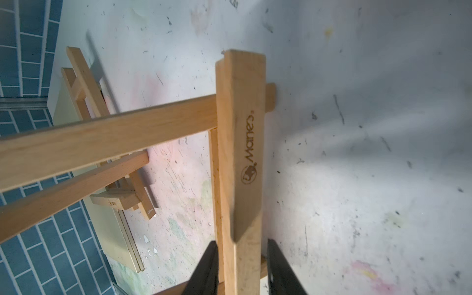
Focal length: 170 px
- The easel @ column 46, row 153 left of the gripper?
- yes
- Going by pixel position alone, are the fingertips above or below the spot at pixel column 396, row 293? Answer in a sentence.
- The fingertips appear above the spot at pixel column 396, row 293 in the frame.
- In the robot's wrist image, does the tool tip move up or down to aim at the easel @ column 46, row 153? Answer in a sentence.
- Move up in the image.
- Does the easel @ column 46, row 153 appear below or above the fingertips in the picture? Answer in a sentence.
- In the picture, the easel @ column 46, row 153 is above the fingertips.
